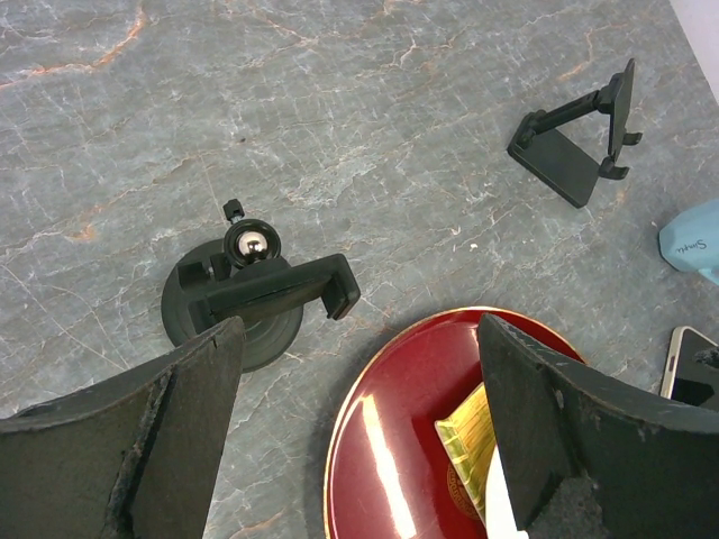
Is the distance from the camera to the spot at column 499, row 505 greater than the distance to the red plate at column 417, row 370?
no
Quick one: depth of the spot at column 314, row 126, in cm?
around 43.2 centimetres
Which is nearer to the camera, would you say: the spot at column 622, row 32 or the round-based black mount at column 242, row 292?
the round-based black mount at column 242, row 292
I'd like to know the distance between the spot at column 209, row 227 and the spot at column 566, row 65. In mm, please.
around 497 millimetres
